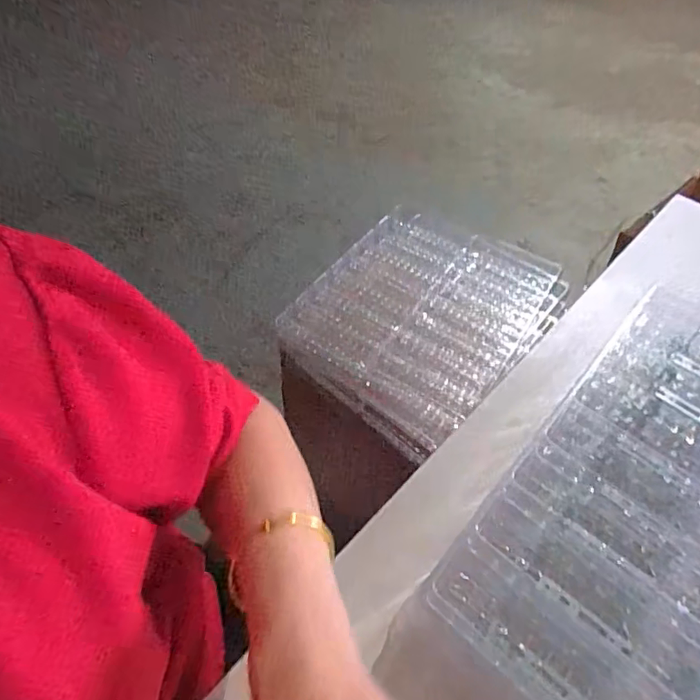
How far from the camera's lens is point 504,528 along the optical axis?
1.290ft

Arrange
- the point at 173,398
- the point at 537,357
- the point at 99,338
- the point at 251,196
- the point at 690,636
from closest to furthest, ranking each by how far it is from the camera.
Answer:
the point at 99,338 → the point at 173,398 → the point at 690,636 → the point at 537,357 → the point at 251,196

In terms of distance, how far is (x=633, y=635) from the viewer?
1.169 ft

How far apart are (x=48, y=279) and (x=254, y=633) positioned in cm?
19.4

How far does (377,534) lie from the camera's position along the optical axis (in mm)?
471

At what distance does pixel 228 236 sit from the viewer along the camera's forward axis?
784 millimetres

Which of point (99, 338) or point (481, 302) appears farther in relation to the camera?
point (481, 302)

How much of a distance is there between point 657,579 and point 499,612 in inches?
4.96

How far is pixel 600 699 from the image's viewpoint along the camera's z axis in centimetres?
32.9

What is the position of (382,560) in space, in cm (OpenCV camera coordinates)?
(2.9, 18.4, 45.5)

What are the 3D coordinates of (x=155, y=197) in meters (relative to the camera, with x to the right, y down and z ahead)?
(-0.275, -0.216, 0.736)

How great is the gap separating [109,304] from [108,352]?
0.024 m

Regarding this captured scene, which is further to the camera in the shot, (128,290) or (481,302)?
(481,302)

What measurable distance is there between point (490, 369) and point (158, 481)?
2.053 feet

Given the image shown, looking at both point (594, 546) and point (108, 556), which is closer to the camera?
point (108, 556)

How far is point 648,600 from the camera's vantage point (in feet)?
1.219

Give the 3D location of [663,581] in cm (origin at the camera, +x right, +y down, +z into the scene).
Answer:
(23.0, 17.0, 38.2)

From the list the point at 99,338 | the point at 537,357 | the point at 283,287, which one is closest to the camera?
the point at 99,338

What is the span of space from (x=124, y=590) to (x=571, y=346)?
548 millimetres

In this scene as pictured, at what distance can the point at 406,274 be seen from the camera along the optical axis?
0.974 meters

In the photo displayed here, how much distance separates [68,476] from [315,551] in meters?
0.142

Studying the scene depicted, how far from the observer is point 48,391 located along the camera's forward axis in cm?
23.3

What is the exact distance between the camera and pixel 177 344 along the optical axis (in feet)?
1.010
